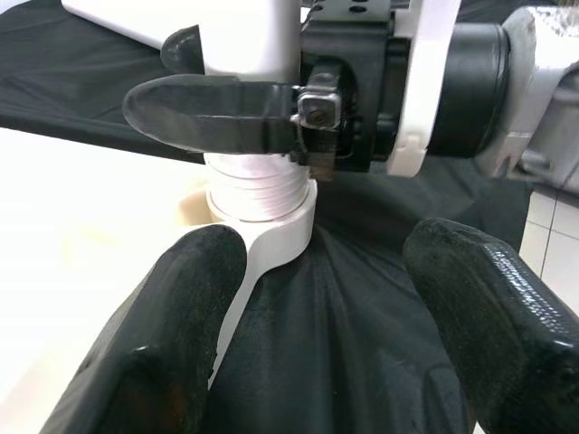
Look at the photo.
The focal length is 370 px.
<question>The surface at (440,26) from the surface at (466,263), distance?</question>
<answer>2.5 in</answer>
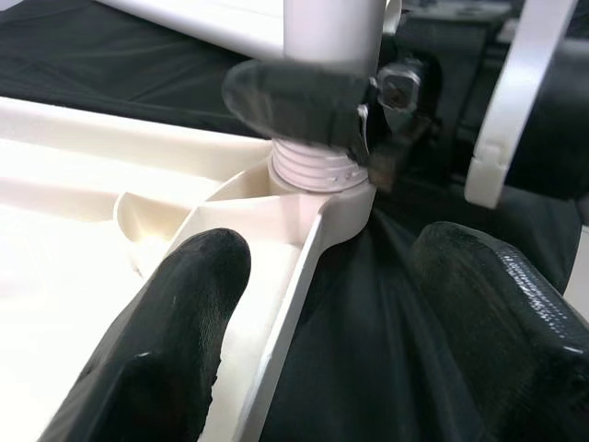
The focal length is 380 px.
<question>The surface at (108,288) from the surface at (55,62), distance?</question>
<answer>10.9 in</answer>
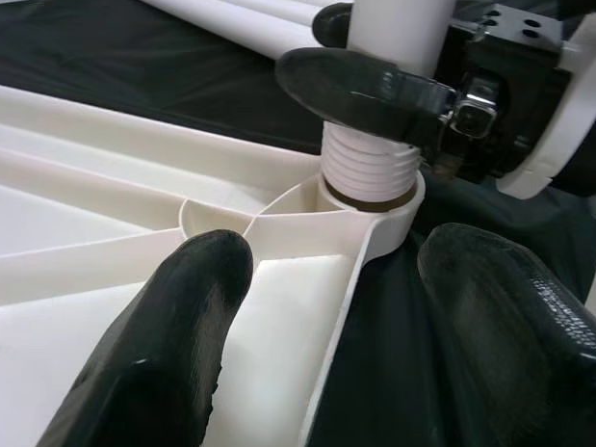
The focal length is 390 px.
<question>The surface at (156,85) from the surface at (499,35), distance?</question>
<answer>11.1 in</answer>
